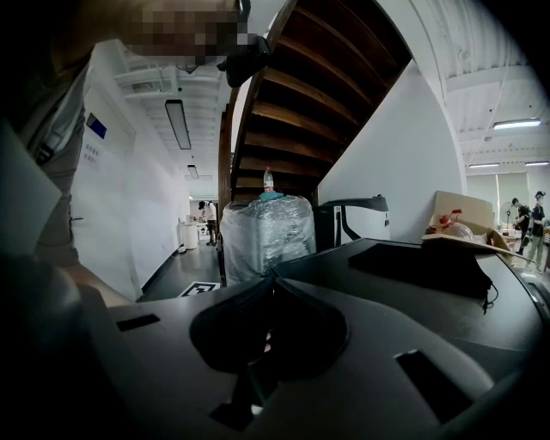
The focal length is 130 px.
* **the spot at (169, 137) to the wooden staircase at (301, 102) straight line:** 2.62 metres.
* **Distance (the spot at (186, 241), the spot at (346, 277)):** 4.30 metres.
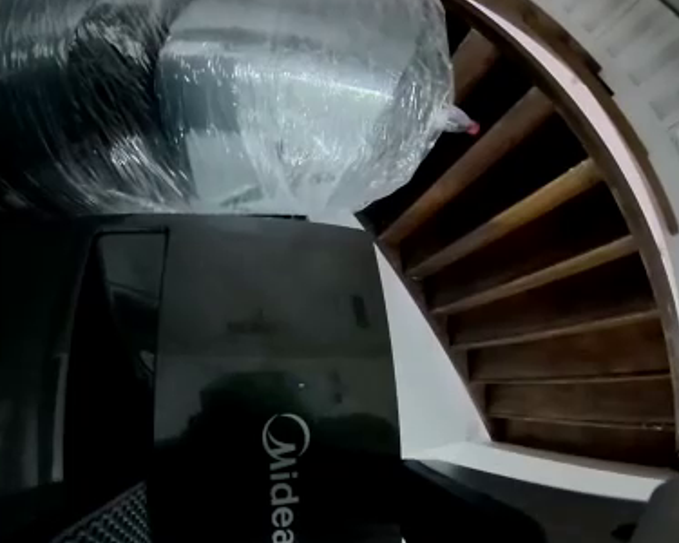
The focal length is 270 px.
* **the spot at (402, 386) to the spot at (198, 151) straight line:** 1.60 metres.
* **Distance (the spot at (373, 160), the spot at (420, 209)):** 1.06 metres.
